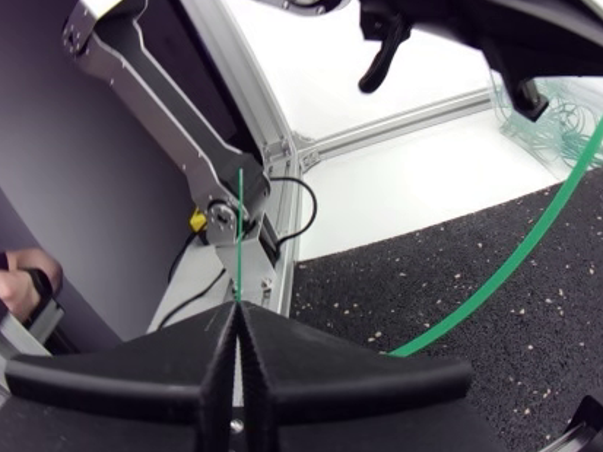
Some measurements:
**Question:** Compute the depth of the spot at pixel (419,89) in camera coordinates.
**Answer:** roughly 678 millimetres

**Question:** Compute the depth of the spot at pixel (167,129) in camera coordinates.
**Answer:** roughly 305 millimetres

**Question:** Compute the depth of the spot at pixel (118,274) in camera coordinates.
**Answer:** roughly 1340 millimetres

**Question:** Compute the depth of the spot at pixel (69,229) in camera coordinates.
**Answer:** roughly 1116 millimetres

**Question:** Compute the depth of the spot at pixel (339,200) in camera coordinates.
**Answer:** roughly 569 millimetres

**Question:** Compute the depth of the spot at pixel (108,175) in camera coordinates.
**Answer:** roughly 1369 millimetres

